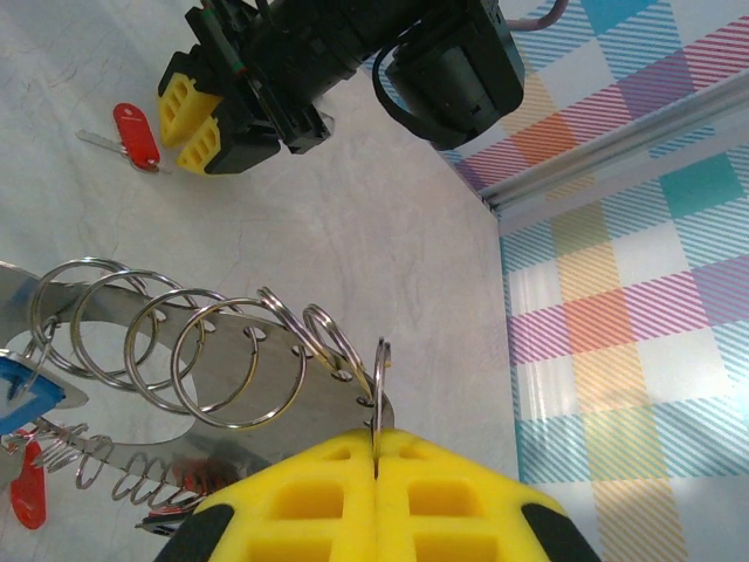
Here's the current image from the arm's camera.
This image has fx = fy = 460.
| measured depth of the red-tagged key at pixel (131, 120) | 12.4 inches. |
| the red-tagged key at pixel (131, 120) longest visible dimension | 2.0 inches. |
